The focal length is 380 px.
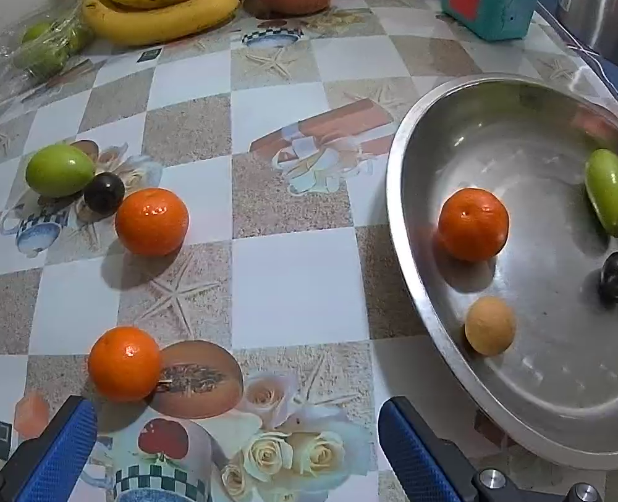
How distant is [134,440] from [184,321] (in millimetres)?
67

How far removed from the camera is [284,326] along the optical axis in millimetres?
180

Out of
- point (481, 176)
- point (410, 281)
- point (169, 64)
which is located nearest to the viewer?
point (410, 281)

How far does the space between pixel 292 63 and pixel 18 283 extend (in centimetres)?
25.9

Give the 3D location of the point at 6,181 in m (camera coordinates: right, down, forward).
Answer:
(-0.258, -0.071, 0.251)

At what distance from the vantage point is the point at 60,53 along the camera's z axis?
1.001 feet

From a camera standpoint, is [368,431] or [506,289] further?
[506,289]

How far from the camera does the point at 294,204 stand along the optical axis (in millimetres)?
211

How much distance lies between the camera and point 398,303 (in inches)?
7.15

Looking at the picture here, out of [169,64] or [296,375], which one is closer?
[296,375]

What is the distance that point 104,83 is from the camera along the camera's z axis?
11.35 inches

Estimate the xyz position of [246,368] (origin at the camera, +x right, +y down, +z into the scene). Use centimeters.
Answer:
(-2.9, 5.5, 17.1)

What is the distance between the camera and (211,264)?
19.8cm

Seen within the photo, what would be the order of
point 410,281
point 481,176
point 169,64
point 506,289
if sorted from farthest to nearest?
point 169,64
point 481,176
point 506,289
point 410,281

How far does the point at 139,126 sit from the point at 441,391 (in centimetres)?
26.1

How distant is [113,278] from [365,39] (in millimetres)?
267

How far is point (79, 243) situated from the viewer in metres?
0.212

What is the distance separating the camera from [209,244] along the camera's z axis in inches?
8.02

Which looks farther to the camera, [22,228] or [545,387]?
[22,228]

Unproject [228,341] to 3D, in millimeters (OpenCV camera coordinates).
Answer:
(-39, 44, 178)

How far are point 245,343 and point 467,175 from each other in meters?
0.161

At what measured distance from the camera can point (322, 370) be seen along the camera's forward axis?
0.169 m

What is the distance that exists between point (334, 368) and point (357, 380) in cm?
1.2
